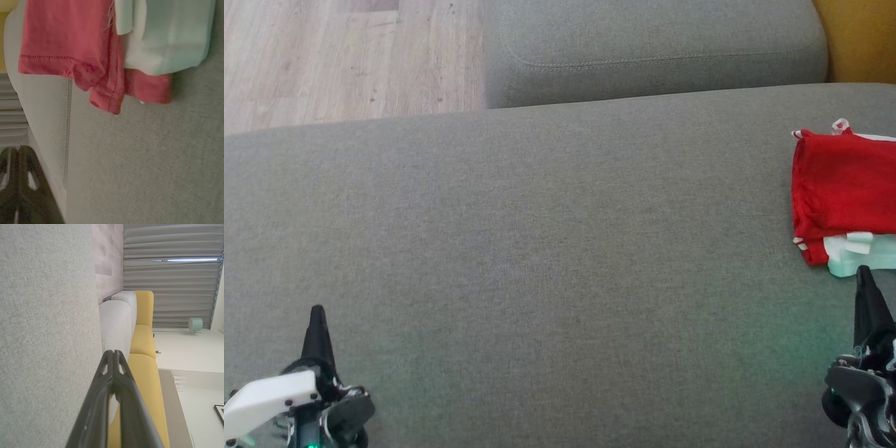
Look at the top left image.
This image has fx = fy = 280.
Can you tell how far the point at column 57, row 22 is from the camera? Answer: 22.4 centimetres
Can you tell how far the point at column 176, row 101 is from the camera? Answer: 18.6 centimetres
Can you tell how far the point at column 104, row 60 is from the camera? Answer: 18.9 centimetres
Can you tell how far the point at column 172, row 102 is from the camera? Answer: 18.8 centimetres
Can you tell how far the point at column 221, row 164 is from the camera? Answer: 15.7 centimetres
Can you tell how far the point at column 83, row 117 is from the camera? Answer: 33.6 centimetres
